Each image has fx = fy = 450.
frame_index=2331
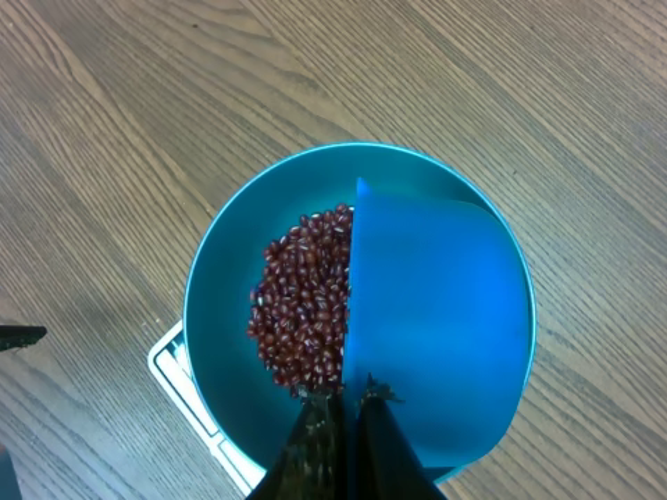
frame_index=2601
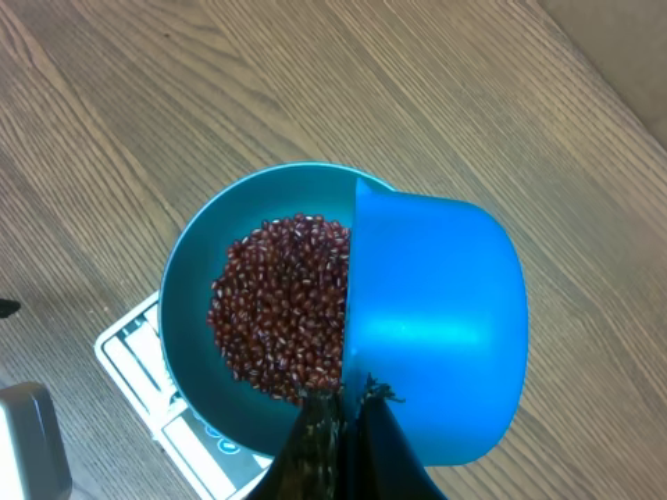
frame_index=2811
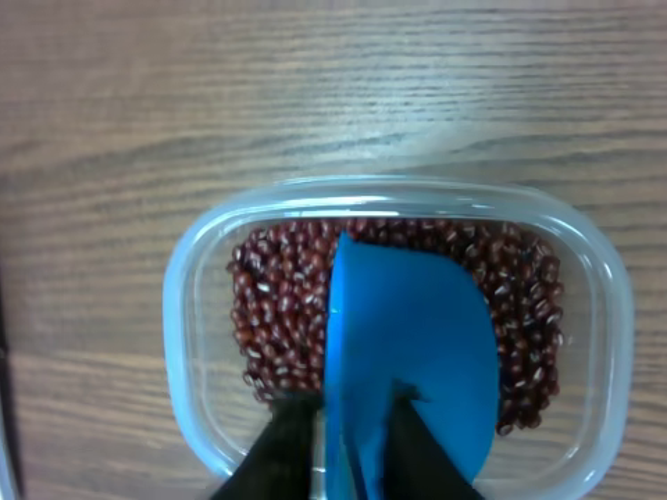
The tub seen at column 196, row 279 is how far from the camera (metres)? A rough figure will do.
Approximately 0.17 m

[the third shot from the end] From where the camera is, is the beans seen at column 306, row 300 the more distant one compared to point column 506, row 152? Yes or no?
No

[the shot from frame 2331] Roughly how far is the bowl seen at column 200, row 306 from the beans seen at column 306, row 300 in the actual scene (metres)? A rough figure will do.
Approximately 0.06 m

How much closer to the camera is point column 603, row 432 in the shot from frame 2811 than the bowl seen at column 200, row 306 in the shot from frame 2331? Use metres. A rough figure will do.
0.09 m

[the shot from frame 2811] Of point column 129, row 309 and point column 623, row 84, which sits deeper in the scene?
Point column 129, row 309

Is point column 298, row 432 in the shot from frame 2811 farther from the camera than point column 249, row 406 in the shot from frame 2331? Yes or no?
No

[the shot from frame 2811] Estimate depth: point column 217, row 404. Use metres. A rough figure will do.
Approximately 0.25 m

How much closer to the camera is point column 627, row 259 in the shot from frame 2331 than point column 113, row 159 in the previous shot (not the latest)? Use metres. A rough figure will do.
0.07 m

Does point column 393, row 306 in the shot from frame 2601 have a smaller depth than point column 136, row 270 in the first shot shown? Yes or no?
Yes

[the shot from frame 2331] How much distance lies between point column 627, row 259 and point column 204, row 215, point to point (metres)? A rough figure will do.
Approximately 0.30 m

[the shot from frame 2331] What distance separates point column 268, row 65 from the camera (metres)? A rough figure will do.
Approximately 0.34 m

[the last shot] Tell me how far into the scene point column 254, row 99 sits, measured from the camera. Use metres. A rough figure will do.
Approximately 0.22 m

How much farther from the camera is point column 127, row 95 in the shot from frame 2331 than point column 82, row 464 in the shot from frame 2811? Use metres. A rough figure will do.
0.08 m

